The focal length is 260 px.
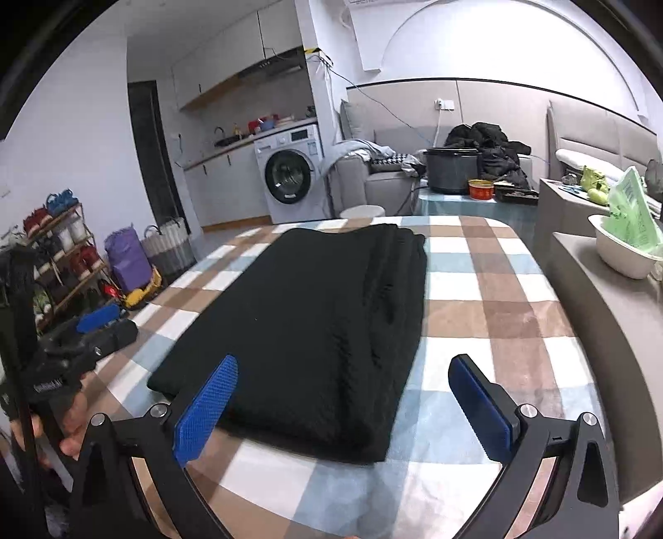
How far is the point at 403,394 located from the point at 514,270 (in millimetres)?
279

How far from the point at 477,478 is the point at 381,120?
108.14 inches

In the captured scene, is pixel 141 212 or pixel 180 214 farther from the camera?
pixel 180 214

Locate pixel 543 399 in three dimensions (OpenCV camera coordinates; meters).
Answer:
(0.182, 0.103, 0.156)

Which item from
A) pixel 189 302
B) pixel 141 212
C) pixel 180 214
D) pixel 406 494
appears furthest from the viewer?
pixel 180 214

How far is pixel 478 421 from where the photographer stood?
7.6 centimetres

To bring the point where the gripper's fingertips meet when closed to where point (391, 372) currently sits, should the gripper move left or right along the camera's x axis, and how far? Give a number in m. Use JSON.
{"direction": "right", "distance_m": 0.044}

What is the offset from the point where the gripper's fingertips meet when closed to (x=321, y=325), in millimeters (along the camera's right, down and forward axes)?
(-22, 8, 149)

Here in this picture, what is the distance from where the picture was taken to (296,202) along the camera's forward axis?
2.33m

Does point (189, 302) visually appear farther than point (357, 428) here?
Yes

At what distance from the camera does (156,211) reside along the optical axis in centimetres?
243.5

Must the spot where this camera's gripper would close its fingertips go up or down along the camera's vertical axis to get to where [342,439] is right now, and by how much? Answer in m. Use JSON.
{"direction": "down", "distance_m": 0.073}

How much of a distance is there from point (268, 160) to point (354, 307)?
2.39m

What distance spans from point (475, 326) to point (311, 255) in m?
0.28

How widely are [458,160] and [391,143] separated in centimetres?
143.5

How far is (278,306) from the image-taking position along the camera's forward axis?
1.058 ft

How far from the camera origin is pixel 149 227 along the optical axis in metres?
1.68

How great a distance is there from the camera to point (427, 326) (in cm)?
28.0

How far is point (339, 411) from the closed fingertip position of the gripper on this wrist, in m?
0.08

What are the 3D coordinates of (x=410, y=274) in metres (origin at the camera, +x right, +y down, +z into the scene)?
(0.094, -0.014, 0.334)

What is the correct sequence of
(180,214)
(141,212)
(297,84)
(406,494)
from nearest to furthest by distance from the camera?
(406,494), (141,212), (297,84), (180,214)

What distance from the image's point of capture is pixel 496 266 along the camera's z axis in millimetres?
355

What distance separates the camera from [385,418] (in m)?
0.17

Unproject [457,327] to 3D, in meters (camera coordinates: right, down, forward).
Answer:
(0.134, 0.048, 0.268)

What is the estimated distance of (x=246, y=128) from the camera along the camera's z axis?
8.360ft

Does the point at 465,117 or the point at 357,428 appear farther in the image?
the point at 465,117

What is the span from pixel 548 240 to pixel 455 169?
0.60 meters
